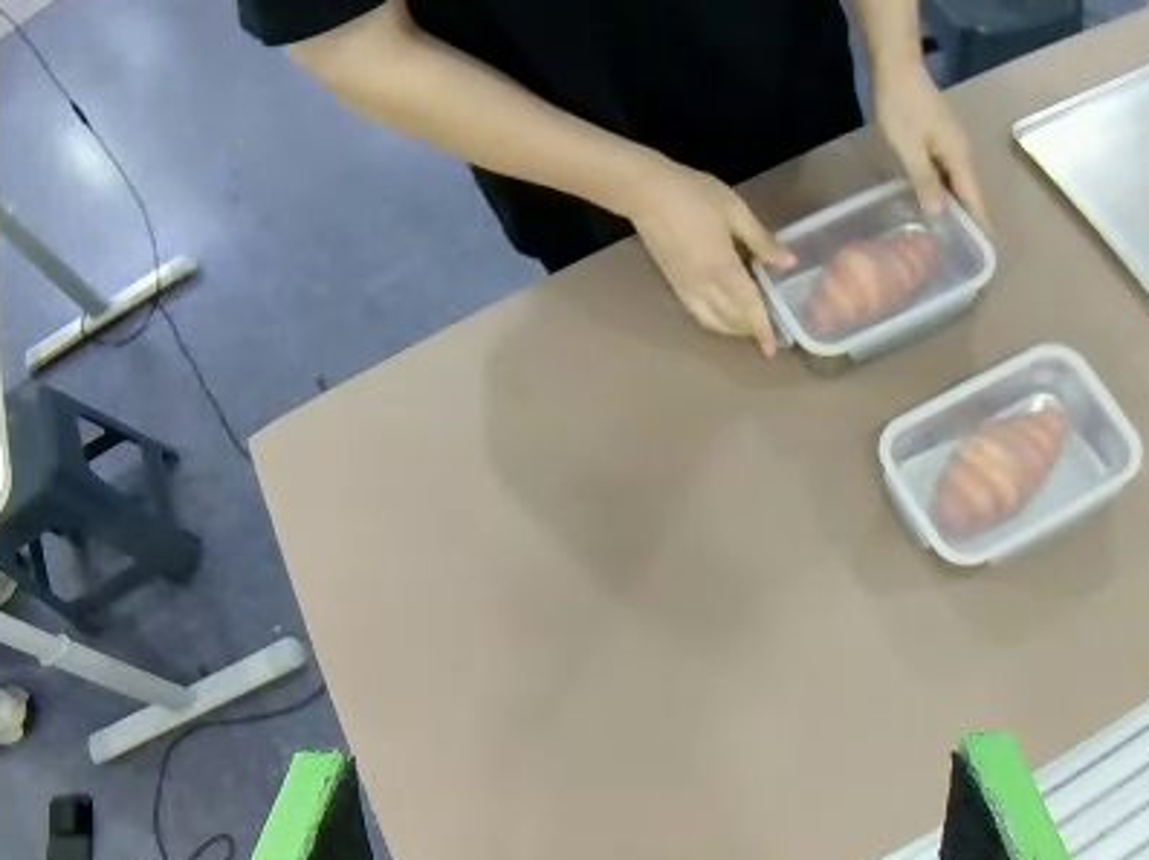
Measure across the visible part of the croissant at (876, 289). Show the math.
Physical size ≈ 6.8 cm
Edges: (854, 245), (889, 315)
Apparent size = √((889 − 854)² + (315 − 245)²) = 78 px
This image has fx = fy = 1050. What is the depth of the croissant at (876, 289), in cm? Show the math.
Distance from the camera = focal length × physical size / apparent size = 1050 × 6.8 / 78 = 91.5 cm
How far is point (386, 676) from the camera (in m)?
0.85
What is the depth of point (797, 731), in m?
0.78
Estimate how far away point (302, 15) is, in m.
0.70
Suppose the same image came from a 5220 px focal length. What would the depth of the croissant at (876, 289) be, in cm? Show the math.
Distance from the camera = focal length × physical size / apparent size = 5220 × 6.8 / 78 = 455.1 cm
